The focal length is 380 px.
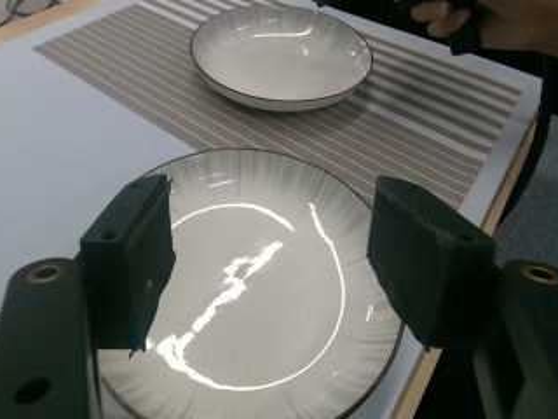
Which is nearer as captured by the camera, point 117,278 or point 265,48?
point 117,278

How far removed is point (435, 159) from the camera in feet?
1.114

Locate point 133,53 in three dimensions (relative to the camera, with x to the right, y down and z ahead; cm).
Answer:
(-16.1, -17.3, 40.4)

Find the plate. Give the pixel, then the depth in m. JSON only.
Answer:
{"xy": [262, 288], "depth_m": 0.236}

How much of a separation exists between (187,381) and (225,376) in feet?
0.067

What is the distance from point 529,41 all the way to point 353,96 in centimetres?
14.5

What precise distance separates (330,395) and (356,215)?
11.0 centimetres

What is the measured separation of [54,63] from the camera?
380 millimetres

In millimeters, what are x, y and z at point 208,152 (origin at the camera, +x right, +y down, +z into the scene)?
(-50, -40, 261)

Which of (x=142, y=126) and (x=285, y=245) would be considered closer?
(x=285, y=245)

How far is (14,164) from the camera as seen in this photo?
28.9 centimetres

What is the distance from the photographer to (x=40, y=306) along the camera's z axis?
2.43 inches

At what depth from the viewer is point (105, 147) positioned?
12.23 inches

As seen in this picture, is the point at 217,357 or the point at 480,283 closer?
the point at 480,283

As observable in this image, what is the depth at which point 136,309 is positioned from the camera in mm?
79

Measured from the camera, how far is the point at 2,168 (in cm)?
28.6

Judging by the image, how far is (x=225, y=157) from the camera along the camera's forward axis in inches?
10.44

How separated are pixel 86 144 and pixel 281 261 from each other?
20.0 centimetres
